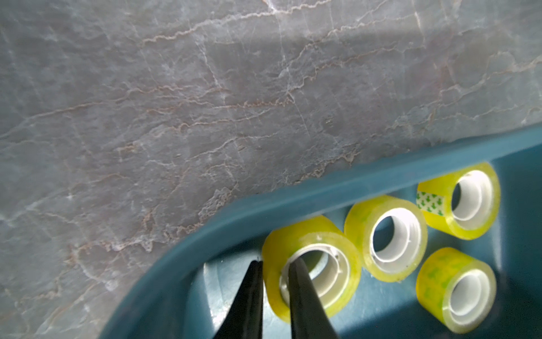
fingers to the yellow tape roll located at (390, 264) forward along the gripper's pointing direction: 16 mm
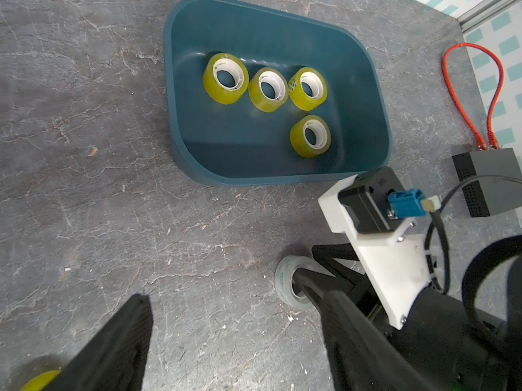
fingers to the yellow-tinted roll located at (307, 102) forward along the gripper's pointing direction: 256 mm
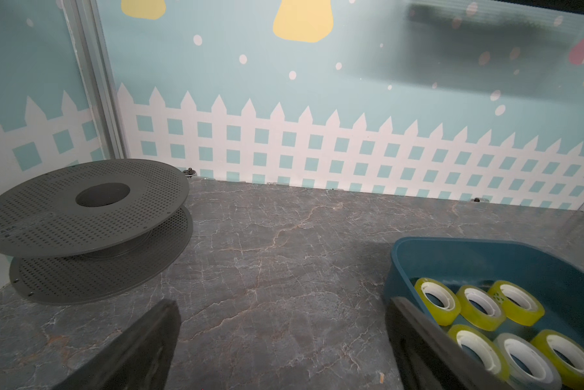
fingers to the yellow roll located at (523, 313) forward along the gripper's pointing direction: 111 mm
